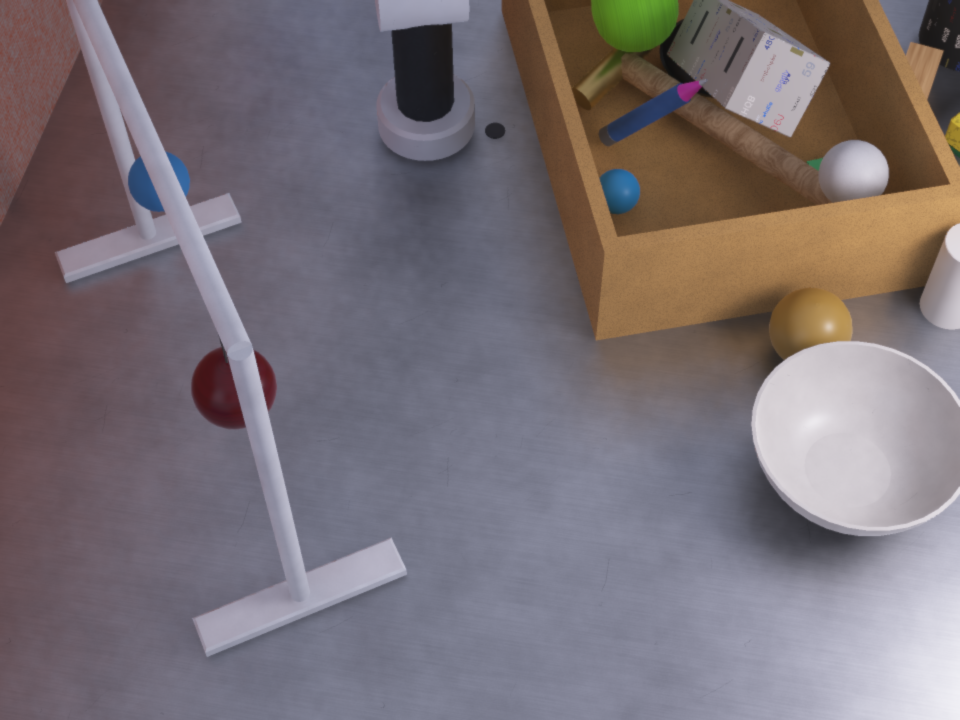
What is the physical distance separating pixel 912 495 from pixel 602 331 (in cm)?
28.1

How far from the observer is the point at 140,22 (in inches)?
58.41

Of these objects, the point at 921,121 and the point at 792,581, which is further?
the point at 921,121

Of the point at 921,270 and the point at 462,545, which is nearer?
the point at 462,545

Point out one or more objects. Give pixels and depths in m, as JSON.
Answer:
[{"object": "coin", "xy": [495, 130], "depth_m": 1.400}]

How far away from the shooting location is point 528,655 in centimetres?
111.6

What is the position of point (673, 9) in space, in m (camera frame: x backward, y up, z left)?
(-1.344, 0.311, -0.172)

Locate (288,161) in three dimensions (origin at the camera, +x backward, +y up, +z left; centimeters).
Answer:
(-138.3, 18.1, 17.5)

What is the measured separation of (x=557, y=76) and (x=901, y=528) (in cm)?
46.8

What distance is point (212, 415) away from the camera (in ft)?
3.254

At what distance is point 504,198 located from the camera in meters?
1.357

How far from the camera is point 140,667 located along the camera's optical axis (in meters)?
1.113

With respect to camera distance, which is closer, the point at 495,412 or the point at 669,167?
the point at 495,412

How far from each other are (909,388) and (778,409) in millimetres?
105

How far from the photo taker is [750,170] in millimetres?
1370

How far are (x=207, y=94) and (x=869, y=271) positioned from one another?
631mm

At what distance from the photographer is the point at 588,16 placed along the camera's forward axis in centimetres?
148.0

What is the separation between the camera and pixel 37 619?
3.724 feet
